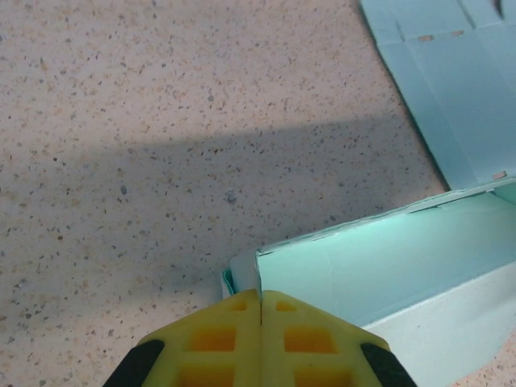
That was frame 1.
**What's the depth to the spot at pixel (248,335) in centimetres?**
roughly 6.6 centimeters

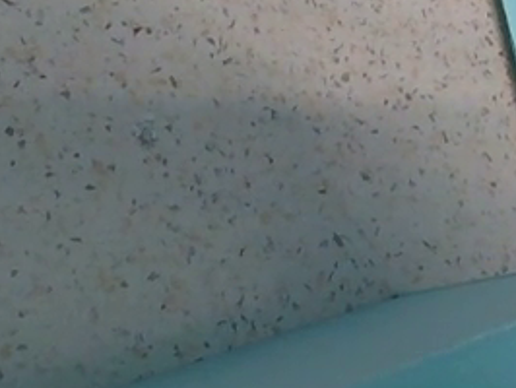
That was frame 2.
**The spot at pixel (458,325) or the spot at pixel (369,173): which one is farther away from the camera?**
the spot at pixel (369,173)

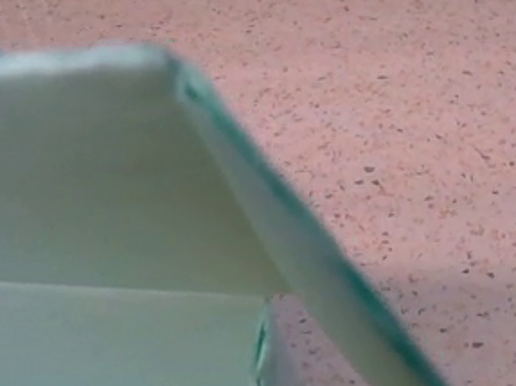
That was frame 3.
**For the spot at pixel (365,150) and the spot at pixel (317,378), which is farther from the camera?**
the spot at pixel (365,150)

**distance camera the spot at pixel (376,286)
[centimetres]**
roughly 24.7 centimeters

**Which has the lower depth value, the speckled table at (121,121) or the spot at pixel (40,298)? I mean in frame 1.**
the spot at pixel (40,298)

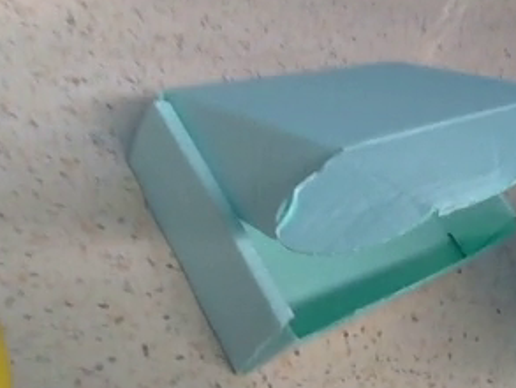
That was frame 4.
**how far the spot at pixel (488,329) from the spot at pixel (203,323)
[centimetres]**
roughly 14.5 centimeters

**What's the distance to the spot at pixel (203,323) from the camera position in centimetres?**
roughly 27.3 centimeters

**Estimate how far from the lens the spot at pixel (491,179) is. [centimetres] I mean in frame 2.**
roughly 29.7 centimeters

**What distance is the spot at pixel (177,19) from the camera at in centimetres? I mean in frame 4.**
roughly 36.6 centimeters

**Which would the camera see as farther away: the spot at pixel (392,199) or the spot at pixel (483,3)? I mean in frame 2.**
the spot at pixel (483,3)

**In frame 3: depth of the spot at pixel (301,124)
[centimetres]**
roughly 32.4 centimeters

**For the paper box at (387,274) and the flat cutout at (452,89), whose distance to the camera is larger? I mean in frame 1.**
the flat cutout

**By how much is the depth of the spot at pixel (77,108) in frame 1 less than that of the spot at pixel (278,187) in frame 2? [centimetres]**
4.9 centimeters

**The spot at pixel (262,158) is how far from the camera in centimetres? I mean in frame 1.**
roughly 21.5 centimeters

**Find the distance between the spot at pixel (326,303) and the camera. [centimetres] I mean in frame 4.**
roughly 30.0 centimeters

